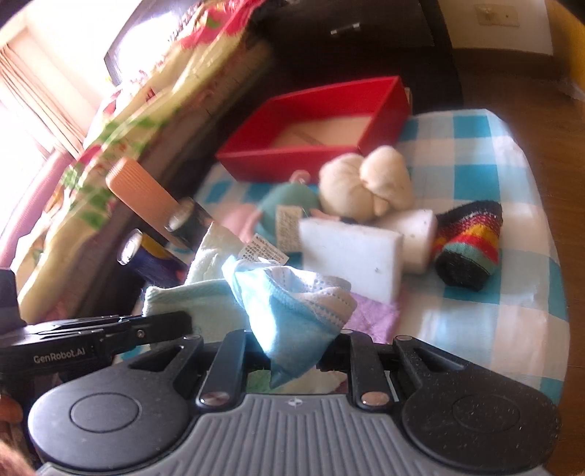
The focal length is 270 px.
From the viewpoint of this shot, is the checkered tablecloth located at 523,235 under 10 centimetres away?
=> no
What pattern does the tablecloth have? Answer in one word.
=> Checkered
Between pixel 510,255 and the checkered tablecloth located at 523,235, how far is it?
=> ~3.0 centimetres
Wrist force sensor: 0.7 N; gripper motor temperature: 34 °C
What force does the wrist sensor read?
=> It reads 0.7 N.
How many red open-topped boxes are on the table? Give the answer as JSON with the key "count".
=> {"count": 1}
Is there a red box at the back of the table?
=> Yes, there is a red box at the back of the table.
